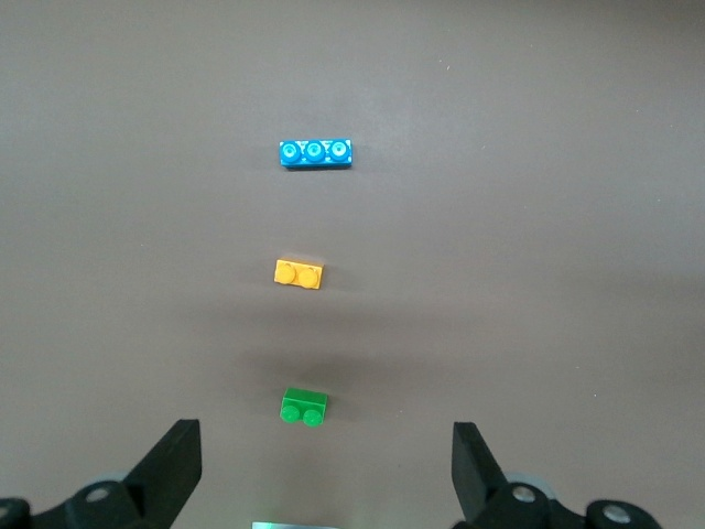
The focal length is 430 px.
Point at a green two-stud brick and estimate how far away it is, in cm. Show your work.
Pixel: (305, 408)
Edges: (282, 403), (325, 411)
Size in pixels = √((325 - 282)² + (411 - 403)²) = 44 px
Real size ≈ 6.2 cm
Depth = focal length × real size / size in pixels = 430 × 6.2 / 44 = 60.6 cm
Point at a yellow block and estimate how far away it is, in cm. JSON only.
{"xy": [299, 273], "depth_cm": 58.0}
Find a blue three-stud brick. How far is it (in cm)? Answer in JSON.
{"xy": [315, 151], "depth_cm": 55.3}
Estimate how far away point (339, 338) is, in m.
0.639
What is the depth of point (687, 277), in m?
0.628
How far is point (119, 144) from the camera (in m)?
0.594
